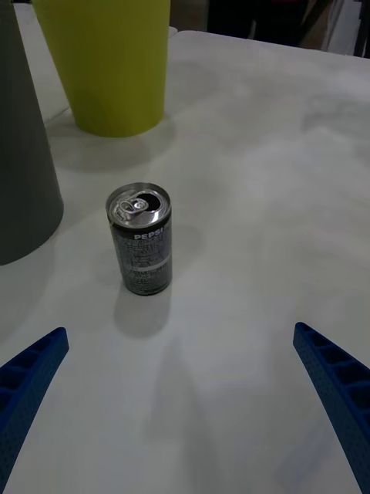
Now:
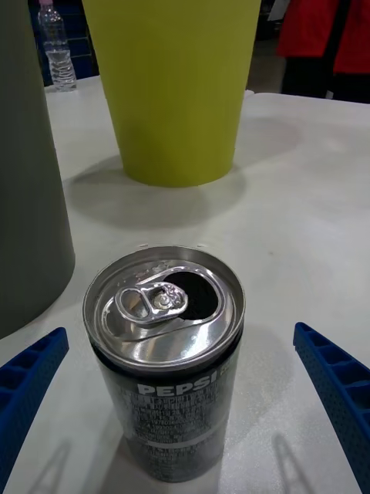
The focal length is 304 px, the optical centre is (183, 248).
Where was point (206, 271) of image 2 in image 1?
[154, 192]
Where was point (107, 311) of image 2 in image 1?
[116, 211]
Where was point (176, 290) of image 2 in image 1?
[143, 201]
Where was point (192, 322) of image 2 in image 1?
[151, 211]
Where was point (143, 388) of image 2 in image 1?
[136, 236]
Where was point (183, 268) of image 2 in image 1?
[144, 192]
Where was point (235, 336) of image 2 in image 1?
[168, 214]
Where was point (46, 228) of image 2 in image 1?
[50, 179]
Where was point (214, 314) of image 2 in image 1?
[159, 208]
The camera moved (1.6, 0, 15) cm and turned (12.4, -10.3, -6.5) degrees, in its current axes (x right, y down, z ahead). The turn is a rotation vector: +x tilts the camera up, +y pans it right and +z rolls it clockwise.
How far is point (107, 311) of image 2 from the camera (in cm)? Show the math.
Same point in image 1: (116, 211)
Lens distortion: small
With the camera's turn undone = (116, 211) rotated by (-12.4, 10.3, 6.5) degrees = (173, 273)
Disparity in x = 173 - 107 = 66 px
Pixels from centre = 173 - 183 = -10 px
Depth = (focal length * move right - pixels from centre * move ahead) / disparity = (304 * 1.6 - (-10) * 15) / 66 = (486.4 - (-150)) / 66 = 636.4 / 66 = 9.6 cm
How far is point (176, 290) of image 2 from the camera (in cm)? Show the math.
Same point in image 1: (143, 201)
Lens distortion: small
With the camera's turn undone = (143, 201) rotated by (-12.4, 10.3, 6.5) degrees = (200, 266)
Disparity in x = 200 - 176 = 24 px
Pixels from centre = 200 - 183 = 17 px
Depth = (focal length * move right - pixels from centre * move ahead) / disparity = (304 * 1.6 - 17 * 15) / 24 = (486.4 - 255) / 24 = 231.4 / 24 = 9.6 cm
